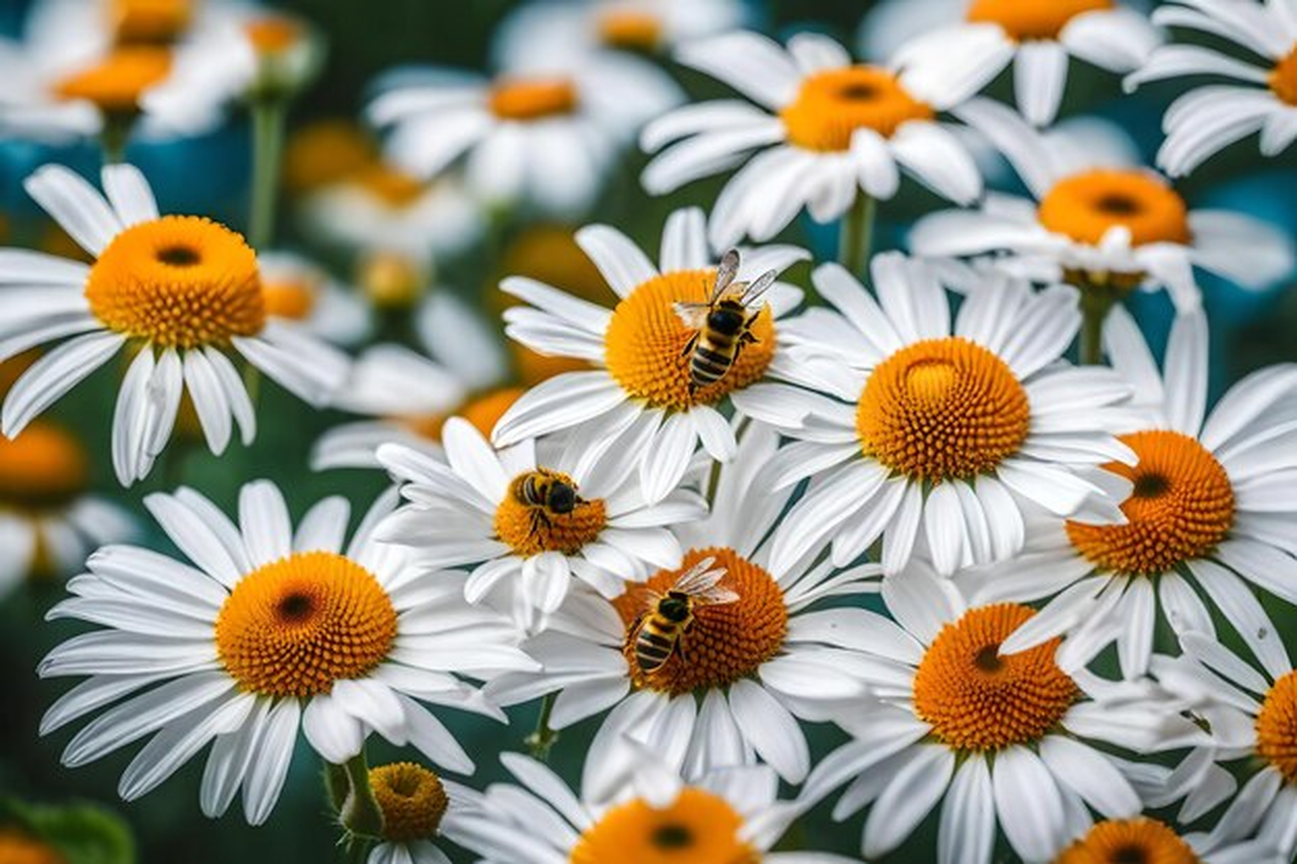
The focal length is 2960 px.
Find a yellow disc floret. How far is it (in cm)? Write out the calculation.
Pixel: (305, 624)
Edges: (216, 647), (390, 603)
Size in the image = sqrt((390 - 216)**2 + (647 - 603)**2) = 179 px
True size ~ 1.9 cm
Distance = focal length * true size / size in the image = 2960 * 1.9 / 179 = 31.4 cm
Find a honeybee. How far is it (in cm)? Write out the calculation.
Pixel: (722, 322)
Edges: (690, 394), (736, 249)
Size in the image = sqrt((736 - 690)**2 + (394 - 249)**2) = 152 px
True size ~ 1.6 cm
Distance = focal length * true size / size in the image = 2960 * 1.6 / 152 = 31.2 cm
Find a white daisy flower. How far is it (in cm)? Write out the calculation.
Pixel: (268, 647)
Edges: (44, 659), (512, 635)
Size in the image = sqrt((512 - 44)**2 + (659 - 635)**2) = 469 px
True size ~ 4.9 cm
Distance = focal length * true size / size in the image = 2960 * 4.9 / 469 = 30.9 cm
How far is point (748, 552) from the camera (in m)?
0.323
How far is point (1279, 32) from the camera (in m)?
0.363
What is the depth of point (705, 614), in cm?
30.5
